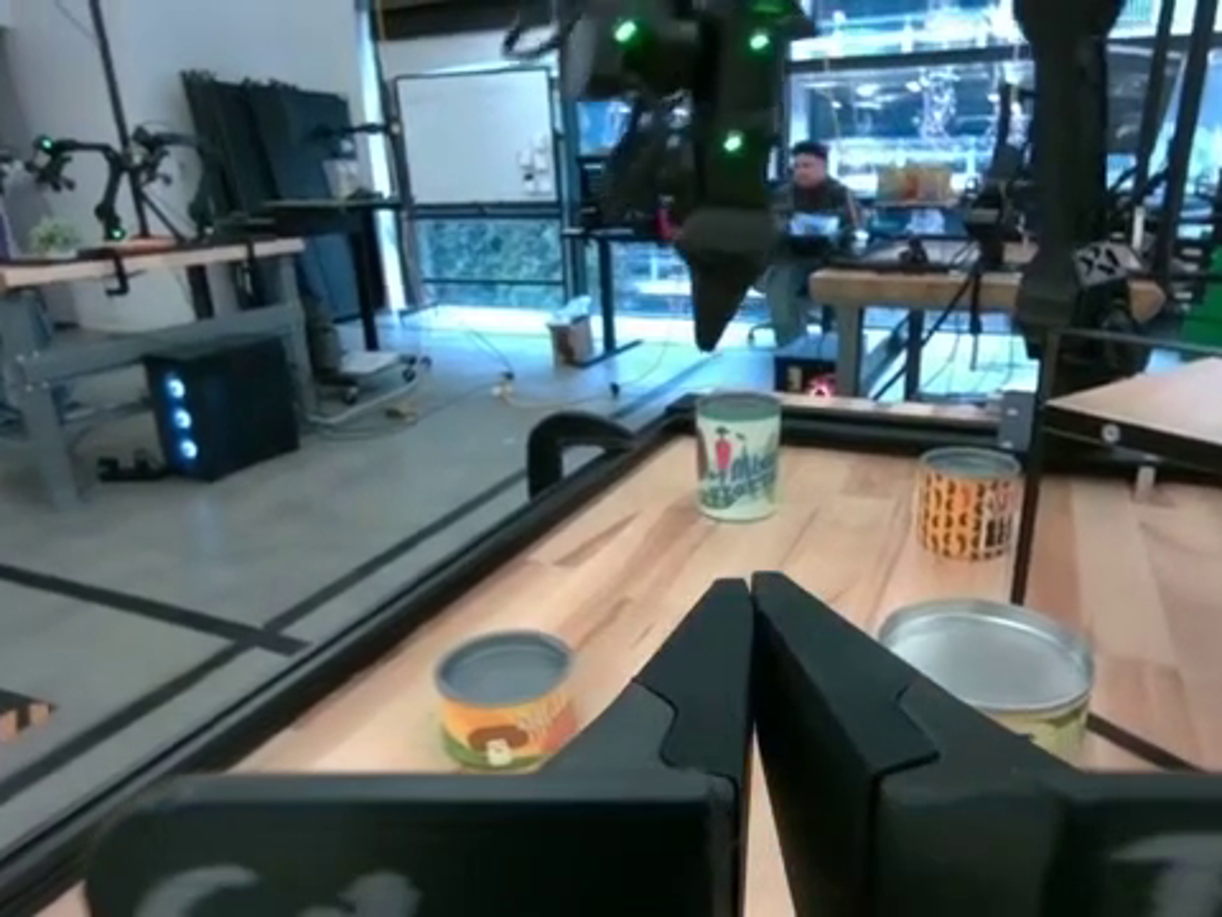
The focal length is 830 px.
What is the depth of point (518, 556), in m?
0.563
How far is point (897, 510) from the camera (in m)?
0.627
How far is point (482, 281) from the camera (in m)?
4.824
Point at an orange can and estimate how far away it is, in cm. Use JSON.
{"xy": [500, 676], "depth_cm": 37.9}
